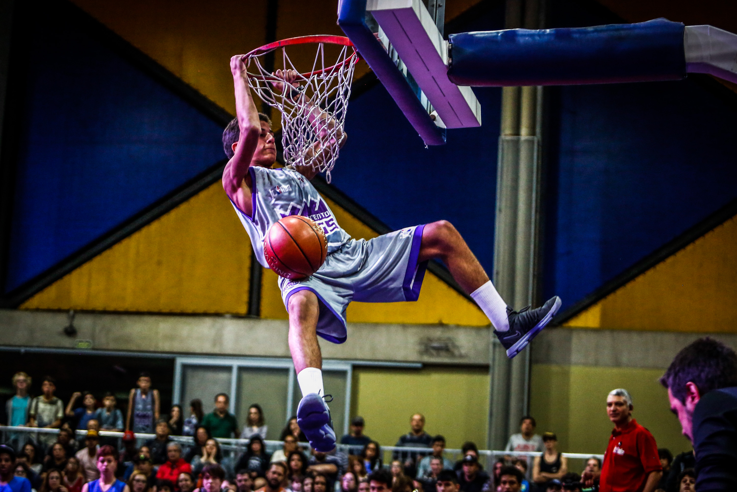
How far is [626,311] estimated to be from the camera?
1455 cm

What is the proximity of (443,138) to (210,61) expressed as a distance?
10448 mm

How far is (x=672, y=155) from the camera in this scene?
1462 centimetres

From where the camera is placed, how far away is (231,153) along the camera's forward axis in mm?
6492

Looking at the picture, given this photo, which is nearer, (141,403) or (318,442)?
(318,442)

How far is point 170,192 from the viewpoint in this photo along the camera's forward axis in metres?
15.8

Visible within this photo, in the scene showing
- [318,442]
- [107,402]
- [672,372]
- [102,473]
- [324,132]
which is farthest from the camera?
[107,402]

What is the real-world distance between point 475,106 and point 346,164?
9302 mm

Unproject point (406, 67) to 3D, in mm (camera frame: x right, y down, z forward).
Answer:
(223, -1043, 5418)

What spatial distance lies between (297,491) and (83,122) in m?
8.86

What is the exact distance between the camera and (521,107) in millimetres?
14547

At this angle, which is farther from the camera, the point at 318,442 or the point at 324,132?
the point at 324,132

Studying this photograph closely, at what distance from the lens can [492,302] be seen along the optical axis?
20.2ft

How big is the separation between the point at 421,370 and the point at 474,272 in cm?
885

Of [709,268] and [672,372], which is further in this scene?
[709,268]

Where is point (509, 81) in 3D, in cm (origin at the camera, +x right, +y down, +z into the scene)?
(72, -85, 477)

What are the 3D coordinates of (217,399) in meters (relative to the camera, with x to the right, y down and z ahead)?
(-2.10, 2.12, 12.85)

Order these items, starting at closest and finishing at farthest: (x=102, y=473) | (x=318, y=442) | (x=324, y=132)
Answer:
1. (x=318, y=442)
2. (x=324, y=132)
3. (x=102, y=473)

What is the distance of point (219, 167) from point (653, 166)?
280 inches

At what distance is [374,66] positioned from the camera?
208 inches

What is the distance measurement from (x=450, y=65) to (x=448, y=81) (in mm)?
611

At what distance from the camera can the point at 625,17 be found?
14.9 meters

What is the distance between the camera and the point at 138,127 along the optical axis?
1608 centimetres
